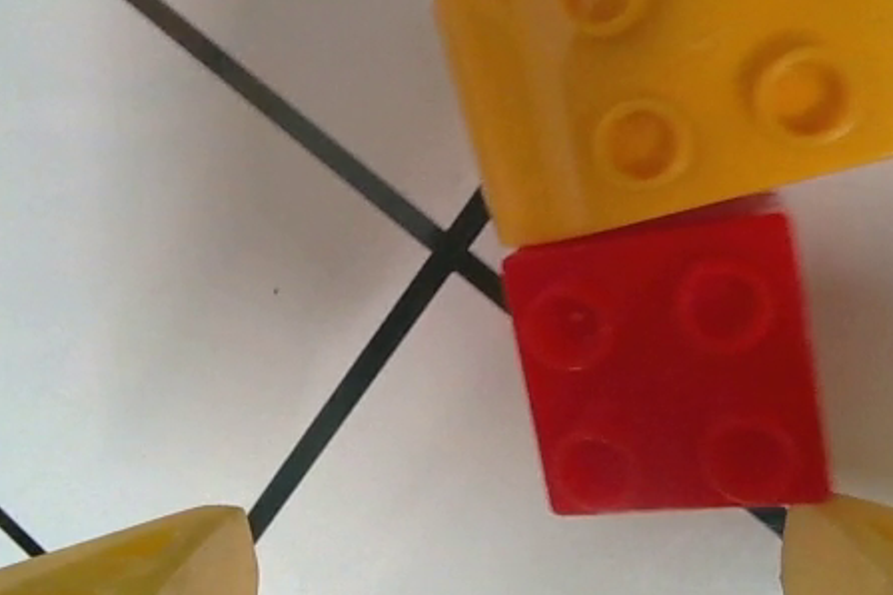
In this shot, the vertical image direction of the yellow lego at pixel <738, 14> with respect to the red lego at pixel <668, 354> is up.
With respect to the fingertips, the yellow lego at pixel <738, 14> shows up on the right side of the frame.
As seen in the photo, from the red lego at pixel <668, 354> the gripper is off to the left.
